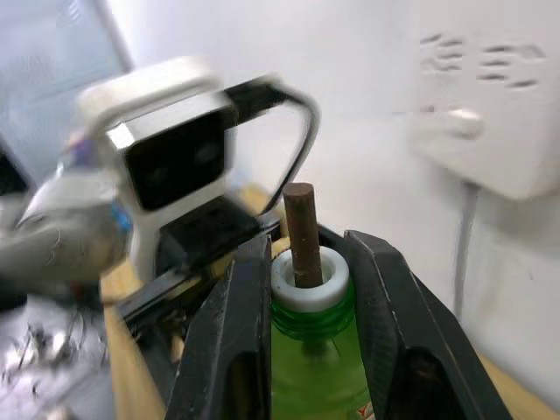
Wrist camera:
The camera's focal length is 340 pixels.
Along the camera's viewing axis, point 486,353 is 28.4 cm out.
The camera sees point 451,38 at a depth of 16.2 cm.
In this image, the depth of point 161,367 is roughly 13.0 cm.
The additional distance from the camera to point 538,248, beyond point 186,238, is 6.0 cm.
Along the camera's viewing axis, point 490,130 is 16.1 cm out.
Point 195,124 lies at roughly 11.4 cm from the camera.
